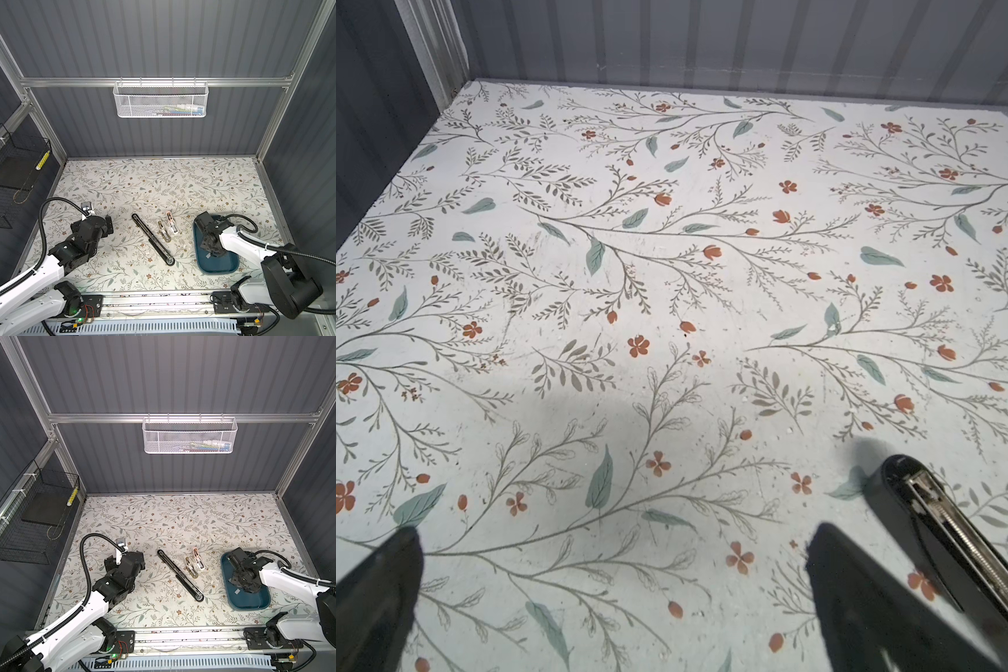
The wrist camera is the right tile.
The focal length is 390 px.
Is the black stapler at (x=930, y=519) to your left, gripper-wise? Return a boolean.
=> false
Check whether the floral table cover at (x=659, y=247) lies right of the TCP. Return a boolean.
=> true
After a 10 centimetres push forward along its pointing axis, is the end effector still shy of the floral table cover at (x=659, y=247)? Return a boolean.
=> true
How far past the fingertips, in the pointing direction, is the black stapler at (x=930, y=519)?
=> 7.1 centimetres in the pointing direction.
